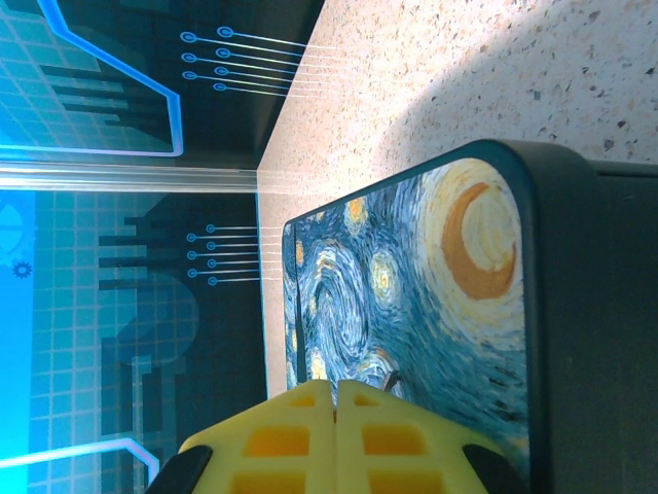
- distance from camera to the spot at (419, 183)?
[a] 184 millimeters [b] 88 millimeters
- [b] 88 millimeters
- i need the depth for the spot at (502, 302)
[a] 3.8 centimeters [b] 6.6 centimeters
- [b] 6.6 centimeters
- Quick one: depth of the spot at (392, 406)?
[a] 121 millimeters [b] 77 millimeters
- [b] 77 millimeters
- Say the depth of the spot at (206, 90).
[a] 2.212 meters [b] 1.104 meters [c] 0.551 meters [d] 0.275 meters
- [c] 0.551 meters
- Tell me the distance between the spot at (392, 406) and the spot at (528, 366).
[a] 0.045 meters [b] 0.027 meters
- [b] 0.027 meters
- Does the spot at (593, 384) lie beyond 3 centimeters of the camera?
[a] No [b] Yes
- [b] Yes
